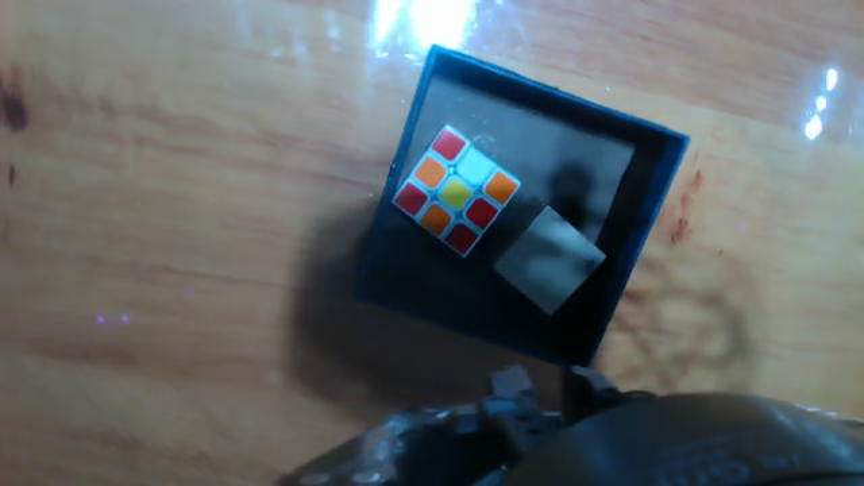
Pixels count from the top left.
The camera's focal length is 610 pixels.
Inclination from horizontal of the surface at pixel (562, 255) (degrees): 2
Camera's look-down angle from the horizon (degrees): 77
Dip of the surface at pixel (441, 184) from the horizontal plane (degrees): 3
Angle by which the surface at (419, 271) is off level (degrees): 3
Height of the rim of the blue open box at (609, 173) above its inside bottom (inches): 2.7
